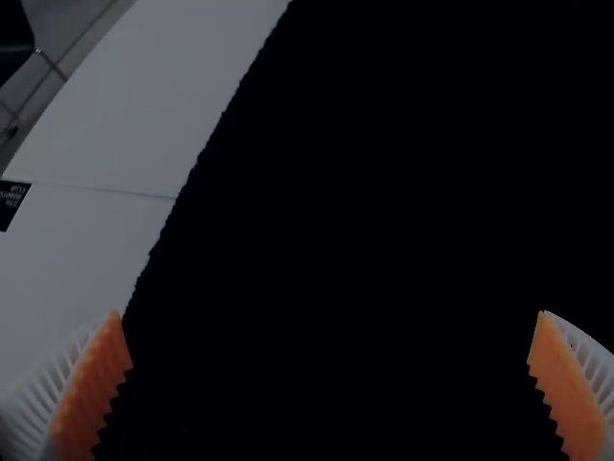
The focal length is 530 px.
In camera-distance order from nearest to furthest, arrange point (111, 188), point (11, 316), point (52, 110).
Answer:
1. point (11, 316)
2. point (111, 188)
3. point (52, 110)

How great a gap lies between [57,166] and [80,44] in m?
2.07

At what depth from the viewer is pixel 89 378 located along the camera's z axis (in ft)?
0.32

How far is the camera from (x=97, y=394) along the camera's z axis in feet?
0.33

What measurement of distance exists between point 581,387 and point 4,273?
36.1 centimetres

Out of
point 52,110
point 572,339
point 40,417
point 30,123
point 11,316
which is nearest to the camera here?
point 40,417

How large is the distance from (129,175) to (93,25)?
2252mm

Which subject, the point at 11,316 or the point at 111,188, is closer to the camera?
the point at 11,316

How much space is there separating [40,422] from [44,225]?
297 mm

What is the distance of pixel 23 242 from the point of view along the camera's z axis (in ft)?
1.06

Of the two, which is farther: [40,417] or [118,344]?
[118,344]

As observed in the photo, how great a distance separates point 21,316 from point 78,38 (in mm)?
2249

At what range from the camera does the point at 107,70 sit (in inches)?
16.99

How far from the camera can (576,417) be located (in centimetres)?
9.6

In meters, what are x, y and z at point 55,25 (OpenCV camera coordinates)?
(-1.478, -1.133, 2.183)

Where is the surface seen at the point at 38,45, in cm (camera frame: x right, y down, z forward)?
(-149.7, -98.2, 208.3)

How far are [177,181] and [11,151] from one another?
1608 mm

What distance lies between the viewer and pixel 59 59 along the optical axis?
1951 millimetres

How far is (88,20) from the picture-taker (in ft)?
6.99

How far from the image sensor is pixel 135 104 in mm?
394

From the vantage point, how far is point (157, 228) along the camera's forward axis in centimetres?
31.9

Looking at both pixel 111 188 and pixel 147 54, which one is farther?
pixel 147 54

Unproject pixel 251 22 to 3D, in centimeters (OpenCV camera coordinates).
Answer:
(-7.7, -20.1, 44.7)
